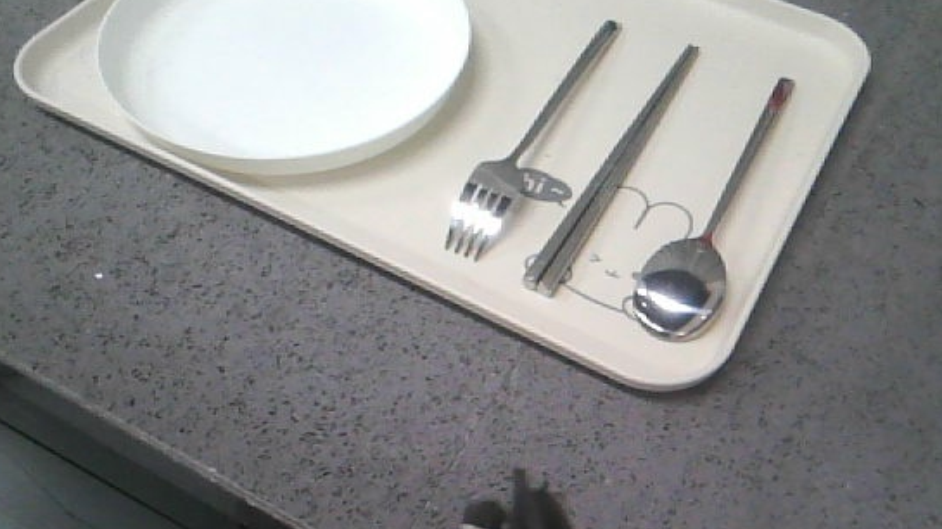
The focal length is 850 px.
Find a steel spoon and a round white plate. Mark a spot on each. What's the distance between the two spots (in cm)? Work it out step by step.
Steel spoon: at (676, 298), depth ≈ 36.2 cm
Round white plate: at (267, 54), depth ≈ 44.8 cm
Difference across the image ≈ 23.7 cm
Depth difference = 44.8 - 36.2 = 8.6 cm
Straight-line distance = sqrt(difference across the image^2 + depth difference^2) = sqrt(23.7^2 + 8.6^2) = 25.2 cm
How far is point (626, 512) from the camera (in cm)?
31.5
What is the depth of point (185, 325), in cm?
35.5
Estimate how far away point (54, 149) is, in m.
0.410
